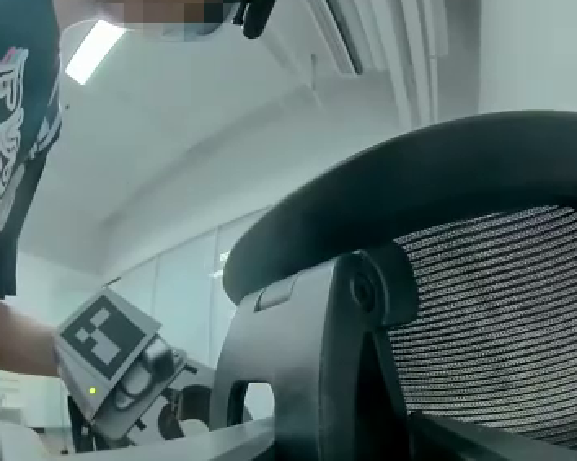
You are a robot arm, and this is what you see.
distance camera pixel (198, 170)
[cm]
296.7 cm
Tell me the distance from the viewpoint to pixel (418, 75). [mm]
1389 mm
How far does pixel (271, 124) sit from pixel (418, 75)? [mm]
1517 mm
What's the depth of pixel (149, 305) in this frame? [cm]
268.1 cm
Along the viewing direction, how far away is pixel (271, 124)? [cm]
256.6 cm
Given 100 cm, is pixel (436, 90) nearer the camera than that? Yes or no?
no
